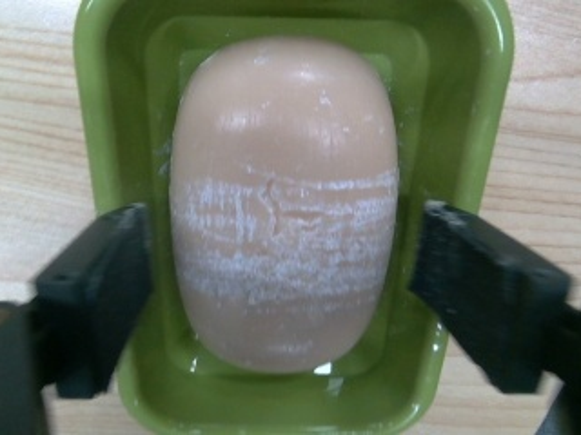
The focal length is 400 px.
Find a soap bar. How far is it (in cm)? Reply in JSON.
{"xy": [285, 202], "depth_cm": 7.9}
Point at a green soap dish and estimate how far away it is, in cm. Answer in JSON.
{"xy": [102, 93], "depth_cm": 8.5}
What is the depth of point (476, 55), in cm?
9.0
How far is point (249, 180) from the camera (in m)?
0.078
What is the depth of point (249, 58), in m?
0.077
